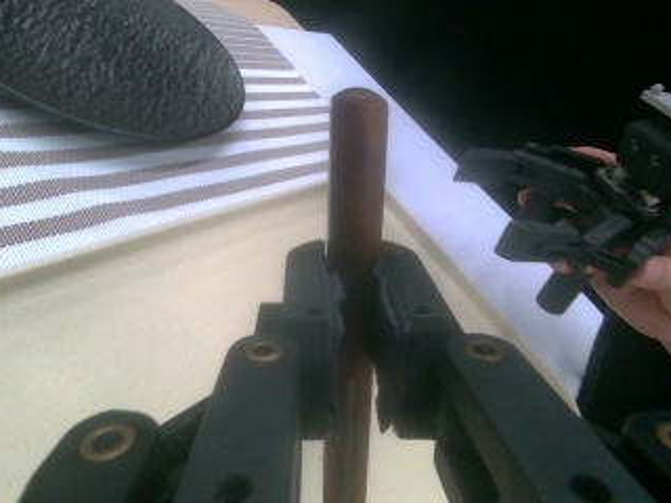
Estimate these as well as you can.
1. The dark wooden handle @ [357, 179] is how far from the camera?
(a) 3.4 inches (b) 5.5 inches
(a)
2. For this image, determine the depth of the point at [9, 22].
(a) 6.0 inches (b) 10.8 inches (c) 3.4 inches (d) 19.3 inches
(b)
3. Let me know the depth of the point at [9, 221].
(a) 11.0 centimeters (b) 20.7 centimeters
(b)
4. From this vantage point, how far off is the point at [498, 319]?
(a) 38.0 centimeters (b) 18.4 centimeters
(a)
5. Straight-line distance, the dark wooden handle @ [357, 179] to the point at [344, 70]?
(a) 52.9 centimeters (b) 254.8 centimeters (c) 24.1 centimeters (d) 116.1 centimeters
(a)
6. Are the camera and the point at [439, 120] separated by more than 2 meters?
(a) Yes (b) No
(b)
